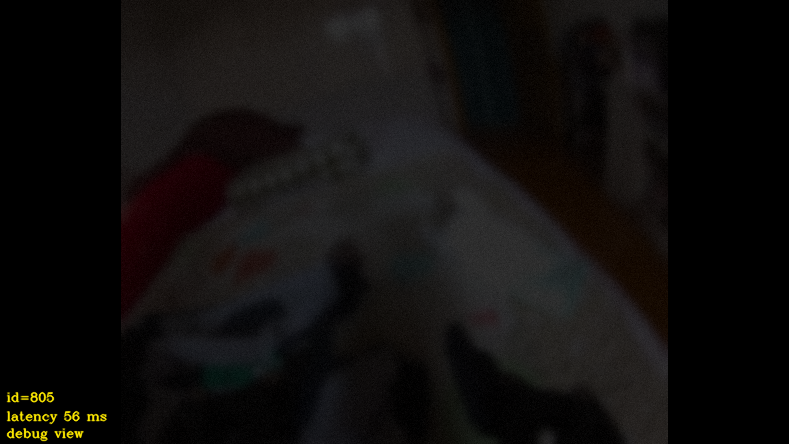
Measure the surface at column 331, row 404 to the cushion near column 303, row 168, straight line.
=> about 0.565 m
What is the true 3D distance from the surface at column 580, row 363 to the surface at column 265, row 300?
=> about 0.352 m
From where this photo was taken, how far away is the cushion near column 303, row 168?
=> about 0.618 m
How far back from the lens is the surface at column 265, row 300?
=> about 0.302 m
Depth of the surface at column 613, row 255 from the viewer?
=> about 0.863 m
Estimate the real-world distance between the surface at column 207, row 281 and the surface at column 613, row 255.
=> about 1.396 m
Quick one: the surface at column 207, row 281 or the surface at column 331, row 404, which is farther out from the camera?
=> the surface at column 207, row 281
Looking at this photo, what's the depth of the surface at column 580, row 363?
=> about 0.149 m
